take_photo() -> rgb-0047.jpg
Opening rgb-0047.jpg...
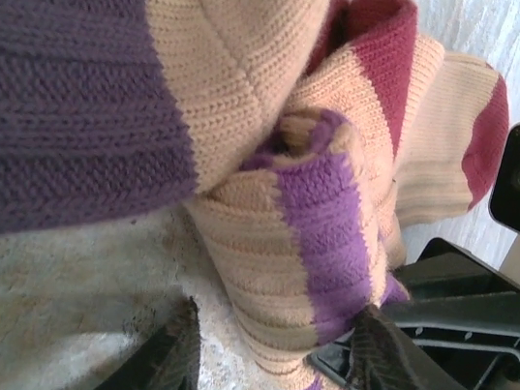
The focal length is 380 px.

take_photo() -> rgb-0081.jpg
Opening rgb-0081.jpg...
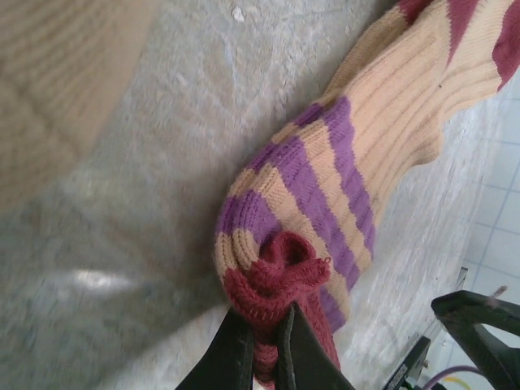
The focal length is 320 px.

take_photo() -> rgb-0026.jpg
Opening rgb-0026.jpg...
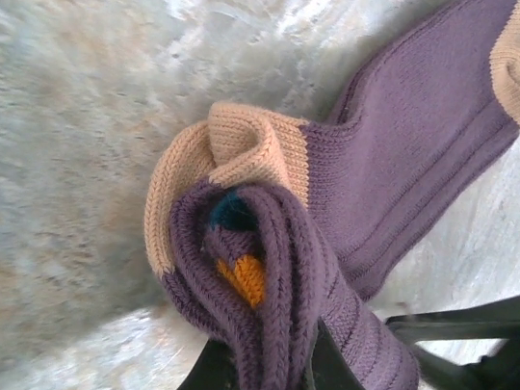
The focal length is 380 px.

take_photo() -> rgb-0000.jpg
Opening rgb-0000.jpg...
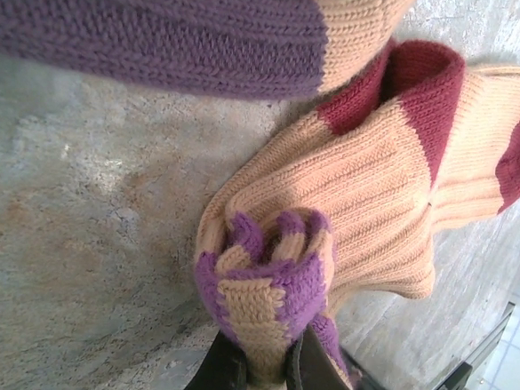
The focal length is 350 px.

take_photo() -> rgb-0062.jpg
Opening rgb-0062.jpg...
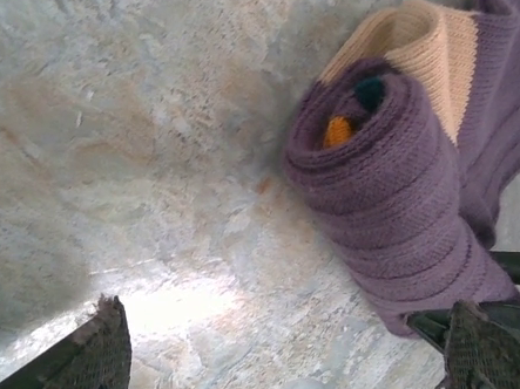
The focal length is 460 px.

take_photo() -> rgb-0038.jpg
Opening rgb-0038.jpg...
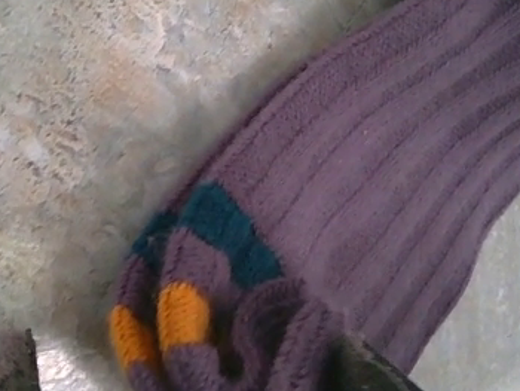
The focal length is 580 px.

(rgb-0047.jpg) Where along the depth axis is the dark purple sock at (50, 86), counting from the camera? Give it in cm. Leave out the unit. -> 5.2
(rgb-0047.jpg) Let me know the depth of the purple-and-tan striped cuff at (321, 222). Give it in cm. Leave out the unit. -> 7.3
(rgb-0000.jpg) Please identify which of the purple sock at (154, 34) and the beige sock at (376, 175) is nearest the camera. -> purple sock
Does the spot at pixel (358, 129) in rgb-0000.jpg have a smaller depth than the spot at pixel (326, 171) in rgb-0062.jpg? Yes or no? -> Yes
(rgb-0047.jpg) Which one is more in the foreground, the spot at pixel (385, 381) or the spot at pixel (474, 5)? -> spot at pixel (385, 381)
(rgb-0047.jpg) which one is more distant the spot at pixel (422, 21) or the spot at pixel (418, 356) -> spot at pixel (422, 21)
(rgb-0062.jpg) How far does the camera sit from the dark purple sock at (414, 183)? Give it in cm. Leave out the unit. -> 11.0
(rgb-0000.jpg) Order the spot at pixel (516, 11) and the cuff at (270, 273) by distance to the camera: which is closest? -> cuff at (270, 273)
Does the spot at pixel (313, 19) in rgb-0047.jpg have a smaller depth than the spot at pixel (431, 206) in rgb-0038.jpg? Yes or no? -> Yes
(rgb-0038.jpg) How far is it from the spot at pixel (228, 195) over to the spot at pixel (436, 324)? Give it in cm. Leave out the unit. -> 8.5
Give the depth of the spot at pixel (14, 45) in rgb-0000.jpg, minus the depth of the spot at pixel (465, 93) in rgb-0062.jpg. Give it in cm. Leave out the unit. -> -9.1
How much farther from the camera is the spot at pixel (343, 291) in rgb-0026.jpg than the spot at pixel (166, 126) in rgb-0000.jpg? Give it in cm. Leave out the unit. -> 3.4
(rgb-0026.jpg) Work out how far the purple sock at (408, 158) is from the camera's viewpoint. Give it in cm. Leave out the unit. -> 14.6
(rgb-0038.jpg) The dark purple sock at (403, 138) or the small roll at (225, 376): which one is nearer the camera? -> small roll
